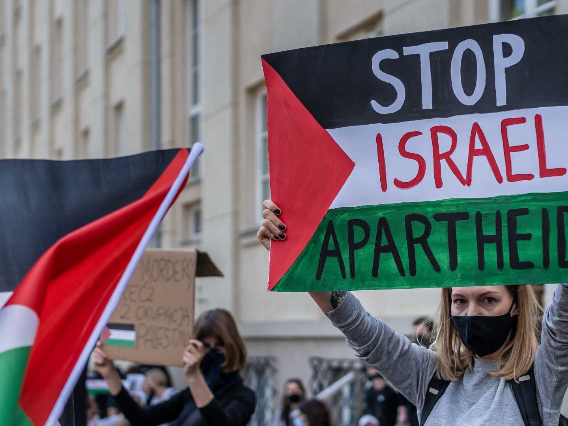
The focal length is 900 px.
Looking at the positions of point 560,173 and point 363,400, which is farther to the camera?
point 363,400

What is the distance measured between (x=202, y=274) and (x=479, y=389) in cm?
287

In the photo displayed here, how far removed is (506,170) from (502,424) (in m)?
0.76

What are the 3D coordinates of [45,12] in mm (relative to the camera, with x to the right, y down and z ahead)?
(-6447, -5446, 24535)

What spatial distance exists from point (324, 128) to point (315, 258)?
44 centimetres

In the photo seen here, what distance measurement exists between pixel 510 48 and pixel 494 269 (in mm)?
673

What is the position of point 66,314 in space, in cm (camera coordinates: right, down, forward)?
(-83, 39, 345)

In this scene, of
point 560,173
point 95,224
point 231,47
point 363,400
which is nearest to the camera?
point 560,173

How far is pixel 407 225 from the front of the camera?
2.84m

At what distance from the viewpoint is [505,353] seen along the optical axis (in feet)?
9.03

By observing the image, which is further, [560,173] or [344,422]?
[344,422]

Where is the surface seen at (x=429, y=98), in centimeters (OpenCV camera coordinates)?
(47, -37, 289)

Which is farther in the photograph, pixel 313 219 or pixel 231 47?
pixel 231 47

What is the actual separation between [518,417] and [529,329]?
29cm

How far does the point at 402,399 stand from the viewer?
7450mm

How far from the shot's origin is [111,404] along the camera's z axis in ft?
32.7

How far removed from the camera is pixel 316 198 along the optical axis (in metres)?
2.98

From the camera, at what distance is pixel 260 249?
467 inches

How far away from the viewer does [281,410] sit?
9.26 m

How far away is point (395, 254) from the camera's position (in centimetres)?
283

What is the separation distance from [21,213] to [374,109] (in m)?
1.55

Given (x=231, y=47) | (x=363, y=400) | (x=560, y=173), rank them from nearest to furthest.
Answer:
(x=560, y=173), (x=363, y=400), (x=231, y=47)

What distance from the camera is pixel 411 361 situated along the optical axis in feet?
9.50
